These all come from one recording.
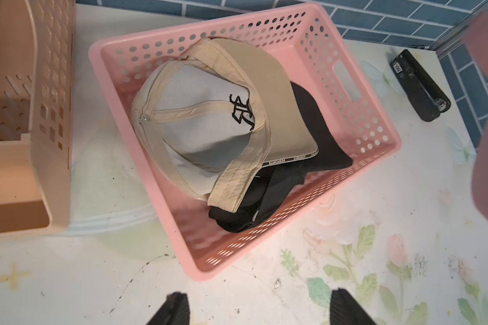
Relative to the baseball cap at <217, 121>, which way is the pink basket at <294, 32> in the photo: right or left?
right
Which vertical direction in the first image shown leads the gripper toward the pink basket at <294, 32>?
up
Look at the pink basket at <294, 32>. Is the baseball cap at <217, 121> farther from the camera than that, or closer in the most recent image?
closer
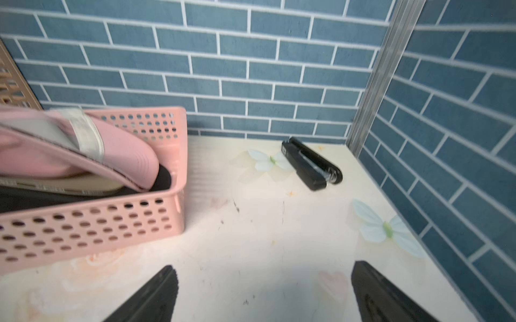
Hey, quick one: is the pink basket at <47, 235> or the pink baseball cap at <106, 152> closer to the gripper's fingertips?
the pink basket
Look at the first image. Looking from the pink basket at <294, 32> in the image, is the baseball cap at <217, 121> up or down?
down
